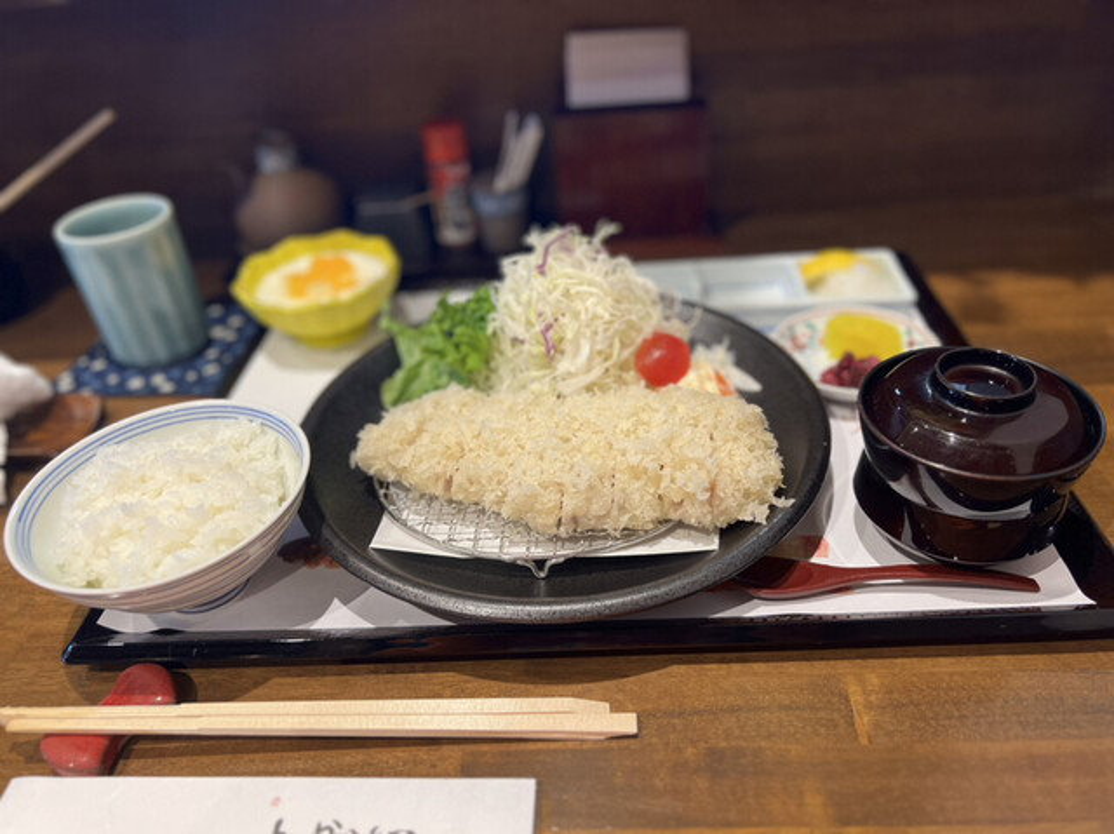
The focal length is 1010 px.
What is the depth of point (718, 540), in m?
0.455
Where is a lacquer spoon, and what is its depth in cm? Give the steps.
Pixel: (839, 577)
Opposite edges: (731, 580), (1034, 580)
Span in the image = 1034 − 731 = 303 px
Actual span ≈ 13.4 cm
Depth = focal length × actual span / span in the image = 1010 × 13.4 / 303 = 44.7 cm
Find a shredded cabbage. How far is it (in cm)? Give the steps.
Pixel: (571, 316)
Opposite edges: (491, 366), (637, 274)
Span in the image = √((637 − 491)² + (366 − 274)²) = 173 px
Actual span ≈ 9.9 cm
Depth = focal length × actual span / span in the image = 1010 × 9.9 / 173 = 57.8 cm
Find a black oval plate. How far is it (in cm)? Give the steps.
Pixel: (568, 582)
Opposite edges: (312, 530), (824, 472)
Span in the image = √((824 − 312)² + (530 − 472)²) = 515 px
Actual span ≈ 23.4 cm
Depth = focal length × actual span / span in the image = 1010 × 23.4 / 515 = 45.9 cm
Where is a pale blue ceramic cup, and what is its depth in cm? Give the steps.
Pixel: (134, 277)
Opposite edges: (96, 201), (176, 361)
Span in the image = √((176 − 96)² + (361 − 201)²) = 179 px
Actual span ≈ 11.7 cm
Depth = focal length × actual span / span in the image = 1010 × 11.7 / 179 = 66.0 cm
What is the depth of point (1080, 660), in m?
0.422
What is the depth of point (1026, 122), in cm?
77.2
